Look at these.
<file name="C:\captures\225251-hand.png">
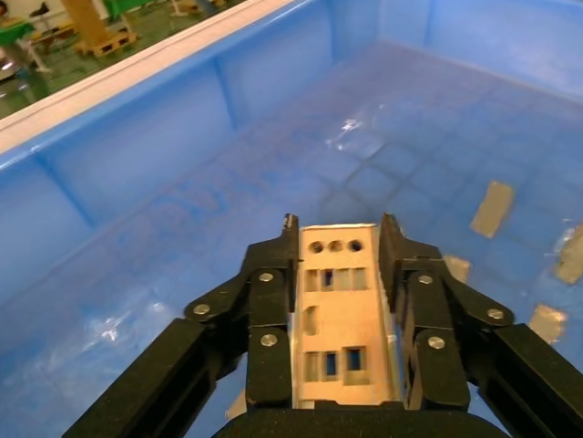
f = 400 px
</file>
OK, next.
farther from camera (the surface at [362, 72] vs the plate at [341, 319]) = surface at [362, 72]
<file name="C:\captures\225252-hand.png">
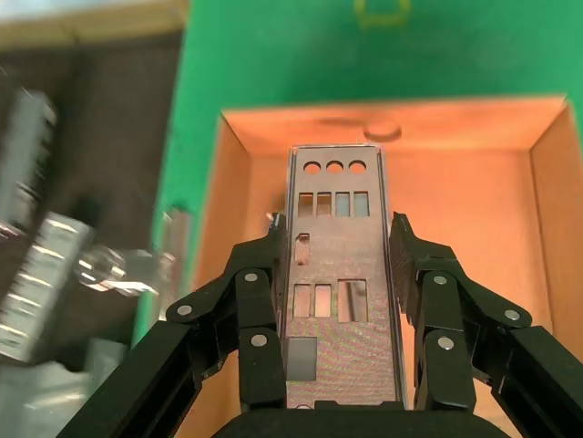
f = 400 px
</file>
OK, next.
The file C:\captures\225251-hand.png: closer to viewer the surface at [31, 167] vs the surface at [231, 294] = surface at [231, 294]
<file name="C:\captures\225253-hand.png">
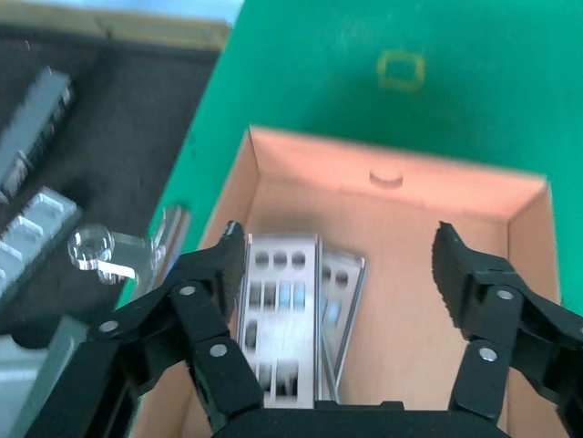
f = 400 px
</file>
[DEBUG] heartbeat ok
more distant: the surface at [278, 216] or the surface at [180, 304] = surface at [278, 216]
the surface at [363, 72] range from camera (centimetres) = 37
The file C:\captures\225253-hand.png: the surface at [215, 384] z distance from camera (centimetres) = 8
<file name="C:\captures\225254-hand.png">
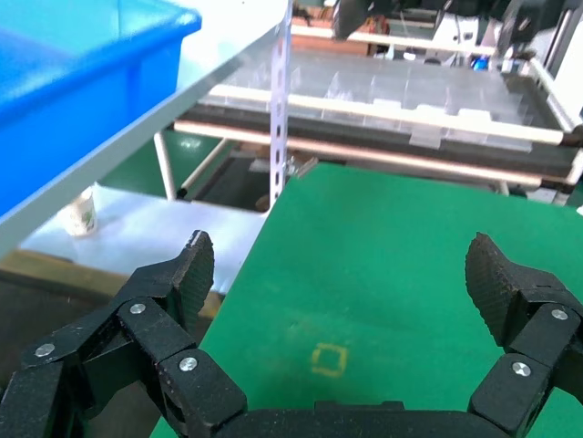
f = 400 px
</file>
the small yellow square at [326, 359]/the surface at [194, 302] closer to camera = surface at [194, 302]
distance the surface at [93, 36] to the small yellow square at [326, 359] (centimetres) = 40
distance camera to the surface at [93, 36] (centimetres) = 34
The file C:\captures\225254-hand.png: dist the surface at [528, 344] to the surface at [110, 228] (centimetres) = 79
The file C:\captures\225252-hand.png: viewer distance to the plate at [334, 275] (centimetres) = 15
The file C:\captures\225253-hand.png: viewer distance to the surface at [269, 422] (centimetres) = 7
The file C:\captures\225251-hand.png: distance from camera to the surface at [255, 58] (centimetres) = 28
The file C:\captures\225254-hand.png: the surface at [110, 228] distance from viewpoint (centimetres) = 77
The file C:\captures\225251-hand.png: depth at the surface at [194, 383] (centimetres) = 10
